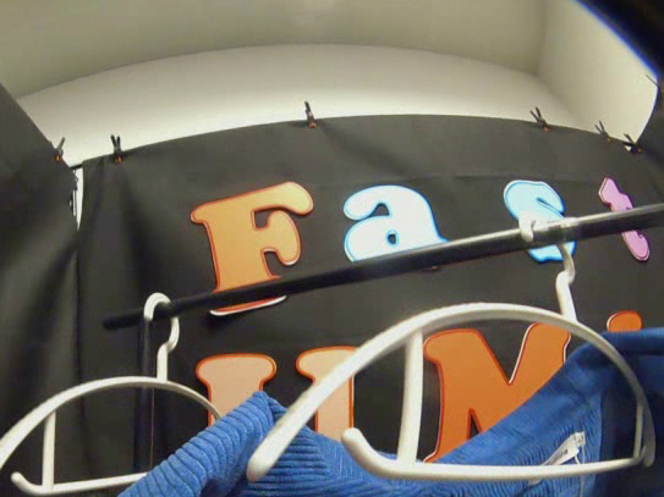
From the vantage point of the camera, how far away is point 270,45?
1884mm

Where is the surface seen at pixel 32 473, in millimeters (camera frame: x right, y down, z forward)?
(-448, 411, 385)

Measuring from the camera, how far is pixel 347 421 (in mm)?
617

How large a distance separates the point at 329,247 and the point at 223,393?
377mm

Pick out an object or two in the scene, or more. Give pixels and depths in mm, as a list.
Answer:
- black hanging rail (415,258): 273 mm

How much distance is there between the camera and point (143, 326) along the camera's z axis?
1.008ft

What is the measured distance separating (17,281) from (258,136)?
26.33 inches

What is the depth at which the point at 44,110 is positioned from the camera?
1.41 m

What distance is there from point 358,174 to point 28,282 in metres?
0.74

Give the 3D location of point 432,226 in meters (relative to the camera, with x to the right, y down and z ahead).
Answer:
(0.218, -0.059, 0.822)

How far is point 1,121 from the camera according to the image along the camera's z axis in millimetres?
521

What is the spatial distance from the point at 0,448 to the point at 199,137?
0.94m

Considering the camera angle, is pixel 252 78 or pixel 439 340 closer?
pixel 439 340

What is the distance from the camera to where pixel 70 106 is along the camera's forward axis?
1.44 m

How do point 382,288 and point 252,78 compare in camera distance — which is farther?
point 252,78

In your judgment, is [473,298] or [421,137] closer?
[473,298]

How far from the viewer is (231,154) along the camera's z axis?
2.937 feet

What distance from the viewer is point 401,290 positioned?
0.75 metres
